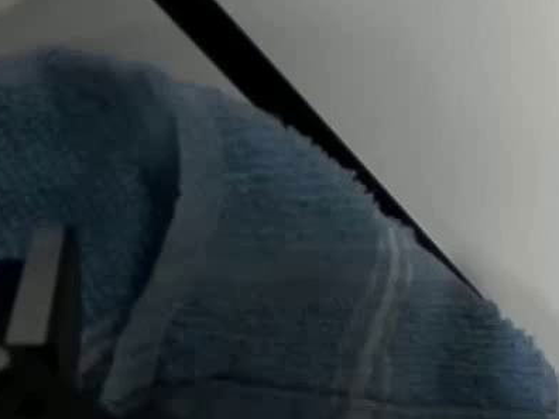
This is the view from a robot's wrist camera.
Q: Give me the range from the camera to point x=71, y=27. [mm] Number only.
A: 167
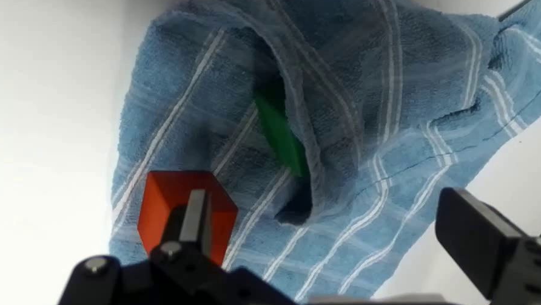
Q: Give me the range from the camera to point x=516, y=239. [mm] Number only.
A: 124
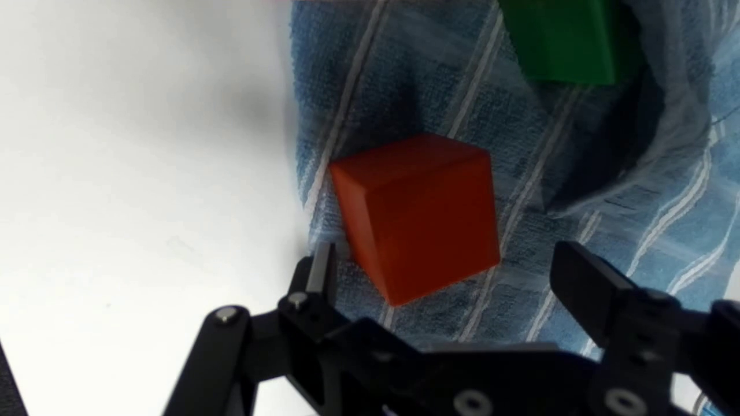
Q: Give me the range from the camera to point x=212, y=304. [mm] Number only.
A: 187
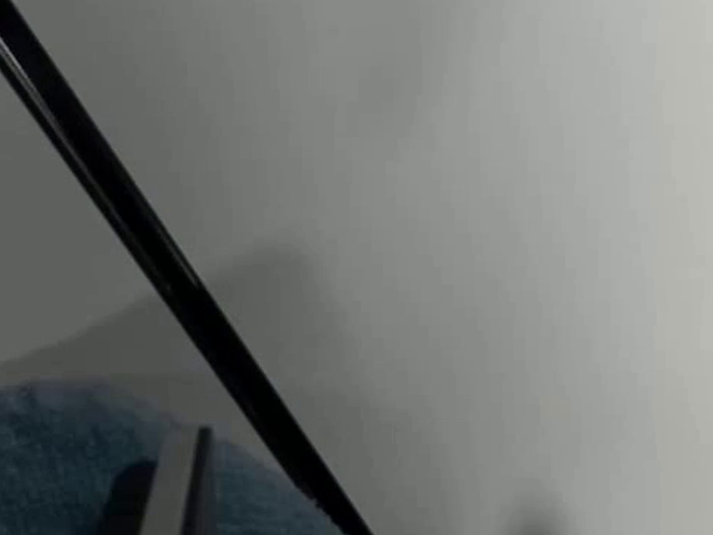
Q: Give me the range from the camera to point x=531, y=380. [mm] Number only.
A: 240
